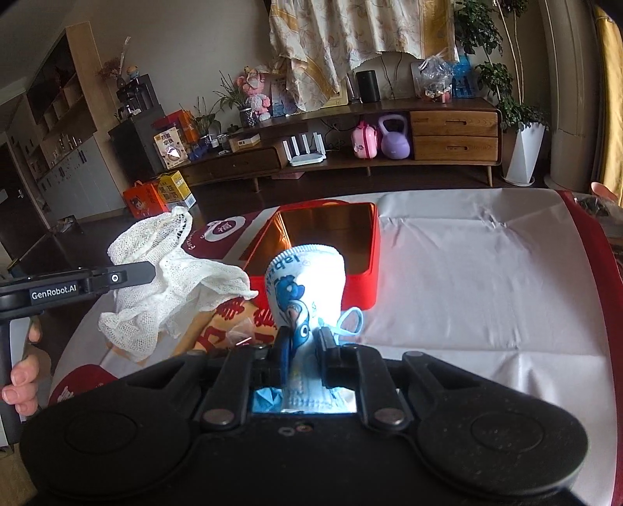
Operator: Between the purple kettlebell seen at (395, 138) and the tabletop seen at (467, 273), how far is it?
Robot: 4.3 feet.
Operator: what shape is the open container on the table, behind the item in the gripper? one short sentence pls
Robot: It's a rectangular open-topped box with rounded corners.
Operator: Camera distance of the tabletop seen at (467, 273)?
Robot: 1.2 feet.
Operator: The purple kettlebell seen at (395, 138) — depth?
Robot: 4.7 feet.
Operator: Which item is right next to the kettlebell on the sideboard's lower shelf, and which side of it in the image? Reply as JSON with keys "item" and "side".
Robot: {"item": "pink bag-like object", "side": "left"}
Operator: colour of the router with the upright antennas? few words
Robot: White
